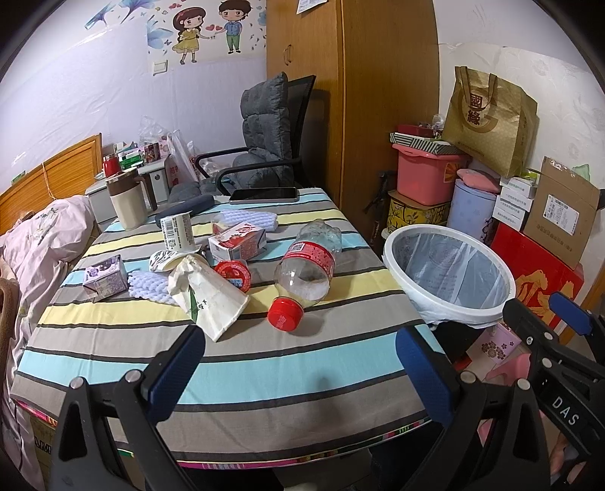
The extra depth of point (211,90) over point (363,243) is 25.8in.
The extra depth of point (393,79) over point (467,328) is 15.1in.
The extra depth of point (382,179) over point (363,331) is 24.1in.
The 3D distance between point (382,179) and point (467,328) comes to 28.8in.
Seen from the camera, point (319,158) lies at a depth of 32.3in.
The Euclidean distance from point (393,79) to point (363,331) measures 34.7in.
